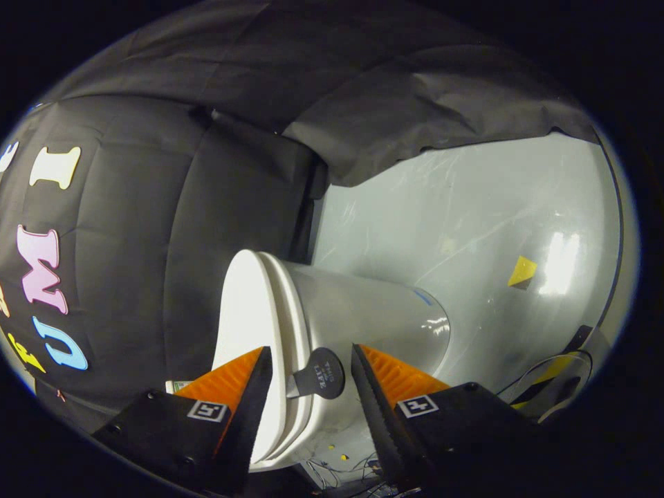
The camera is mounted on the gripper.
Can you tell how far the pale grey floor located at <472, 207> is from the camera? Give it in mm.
403 mm
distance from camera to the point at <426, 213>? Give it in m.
0.498 m
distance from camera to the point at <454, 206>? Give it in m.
0.439 m
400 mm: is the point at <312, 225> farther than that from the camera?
Yes
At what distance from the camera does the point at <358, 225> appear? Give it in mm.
690 mm
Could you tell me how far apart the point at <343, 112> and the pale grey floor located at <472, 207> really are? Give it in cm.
46.8 cm
